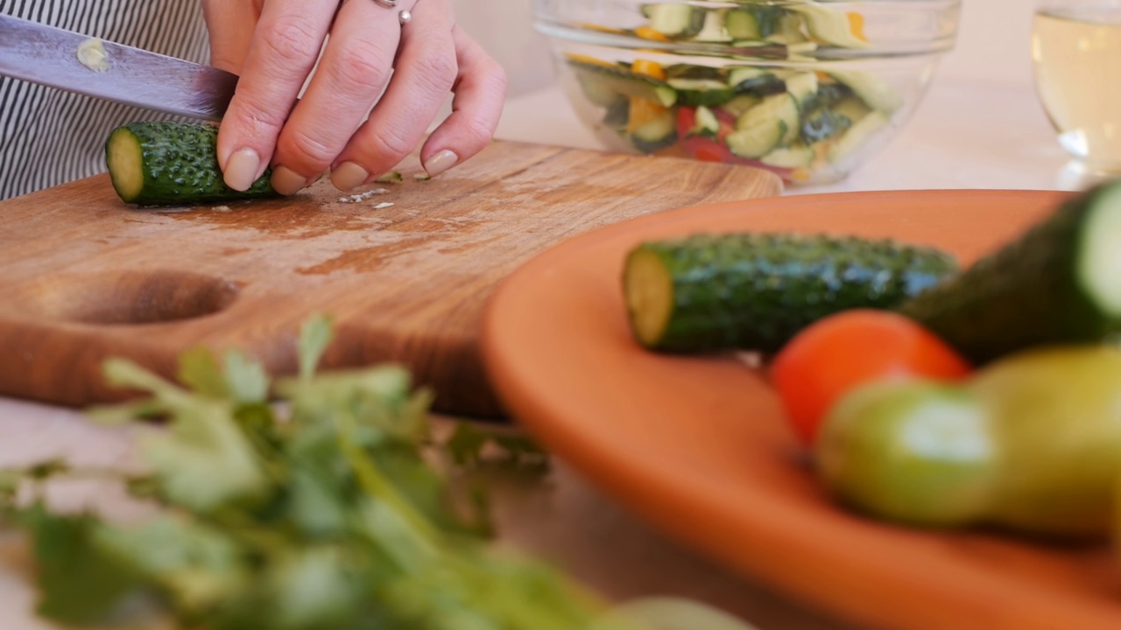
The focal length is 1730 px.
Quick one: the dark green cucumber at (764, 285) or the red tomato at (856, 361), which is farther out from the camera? The dark green cucumber
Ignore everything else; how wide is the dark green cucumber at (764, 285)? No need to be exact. 3 centimeters
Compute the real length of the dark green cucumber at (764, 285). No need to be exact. 9 centimeters
